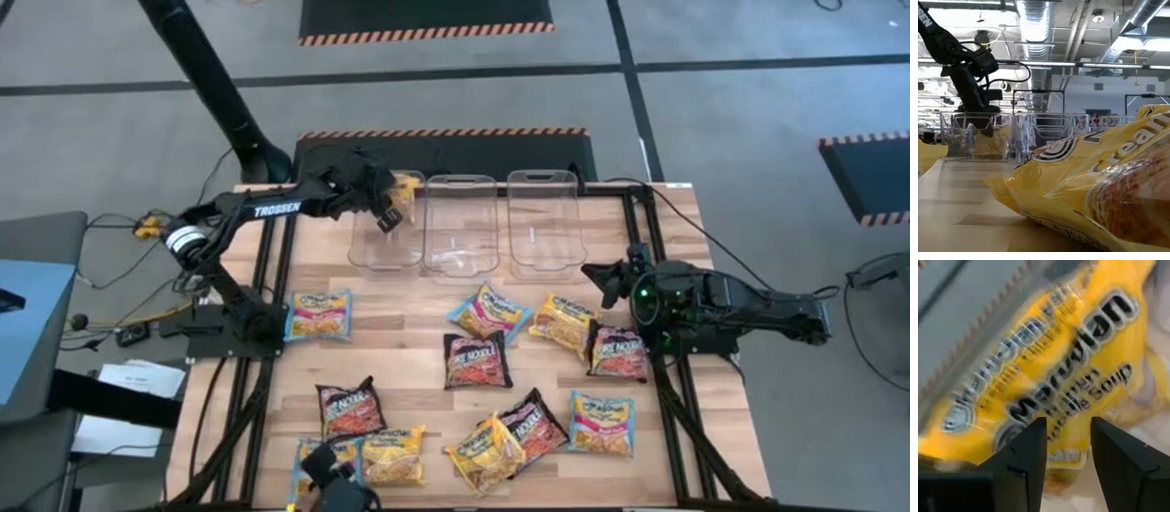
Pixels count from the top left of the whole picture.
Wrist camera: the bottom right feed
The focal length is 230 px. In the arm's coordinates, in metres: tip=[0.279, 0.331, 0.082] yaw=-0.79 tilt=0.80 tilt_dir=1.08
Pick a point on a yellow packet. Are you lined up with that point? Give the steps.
Yellow packet: pixel (1051, 379)
Going straight down, the gripper lands at: (1072, 432)
Gap right in the picture: about -0.004 m
Gap up in the picture: about 0.021 m
Picture right, in the arm's axes = (cos(yaw), sin(yaw)) = (cos(-0.79), sin(-0.79)) = (0.704, -0.710)
Picture up, in the arm's axes = (-sin(yaw), cos(yaw)) = (0.710, 0.704)
Move = gap right * picture right + gap up * picture up = -0.004 * (0.704, -0.710) + 0.021 * (0.710, 0.704) = (0.012, 0.018) m
New position = tip + move = (0.279, 0.331) + (0.012, 0.018) = (0.291, 0.349) m
Length of the move = sqrt(0.012^2 + 0.018^2) = 0.022 m
Lined up (within 0.02 m)? 0.022 >= 0.02, so no
